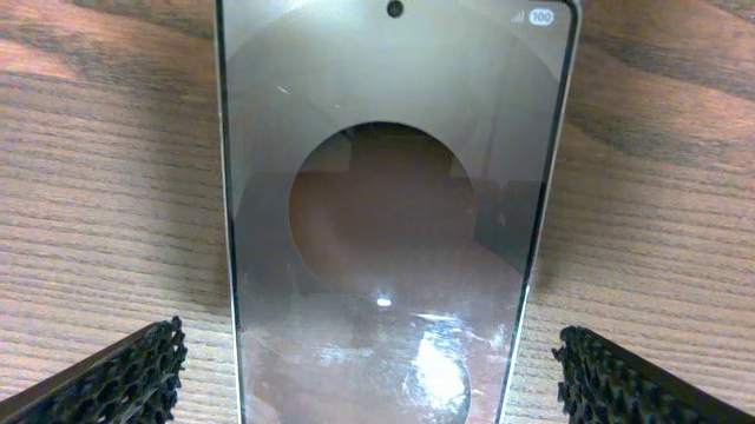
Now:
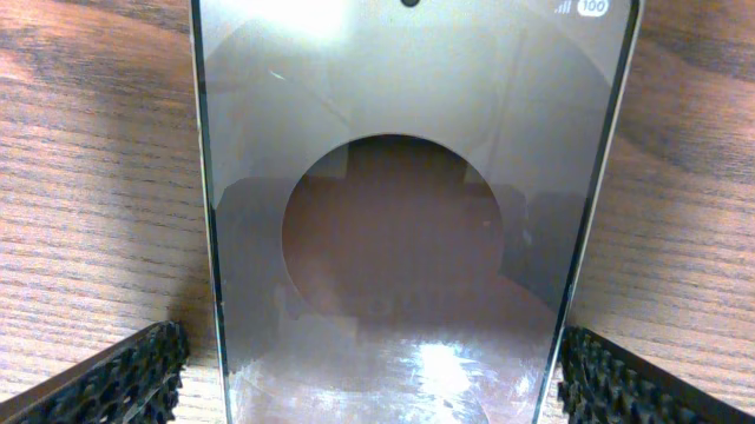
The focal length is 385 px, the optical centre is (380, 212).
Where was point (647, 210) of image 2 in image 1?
[599, 188]
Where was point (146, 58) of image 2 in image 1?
[175, 59]
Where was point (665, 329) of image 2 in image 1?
[621, 293]
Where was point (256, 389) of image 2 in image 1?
[264, 347]
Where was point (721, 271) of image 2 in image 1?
[663, 241]
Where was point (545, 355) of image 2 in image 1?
[514, 312]
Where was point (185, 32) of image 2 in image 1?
[209, 38]
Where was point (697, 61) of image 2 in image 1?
[633, 63]
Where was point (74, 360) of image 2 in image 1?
[102, 328]
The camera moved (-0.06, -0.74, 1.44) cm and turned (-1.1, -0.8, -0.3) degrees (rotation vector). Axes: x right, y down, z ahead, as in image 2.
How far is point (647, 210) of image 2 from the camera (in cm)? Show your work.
Same point in image 1: (599, 188)
Lens distortion: small
With the camera's turn undone = (599, 188) rotated by (1.1, 0.8, 0.3) degrees = (607, 182)
Shift in x = 607 - 647 = -40 px
Pixels from centre = 607 - 380 = 227 px
Depth = (focal length × move right - pixels from centre × move ahead) / shift = (385 × (-0.06) - 227 × 1.44) / (-40) = (-23.1 - 326.88) / (-40) = -349.98 / (-40) = 8.7 cm
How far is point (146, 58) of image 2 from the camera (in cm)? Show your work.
Same point in image 1: (175, 59)
Lens distortion: small
With the camera's turn undone = (175, 59) rotated by (1.1, 0.8, 0.3) degrees = (181, 50)
Shift in x = 181 - 146 = 35 px
Pixels from centre = 181 - 380 = -199 px
Depth = (focal length × move right - pixels from centre × move ahead) / shift = (385 × (-0.06) - (-199) × 1.44) / 35 = (-23.1 - (-286.56)) / 35 = 263.46 / 35 = 7.5 cm
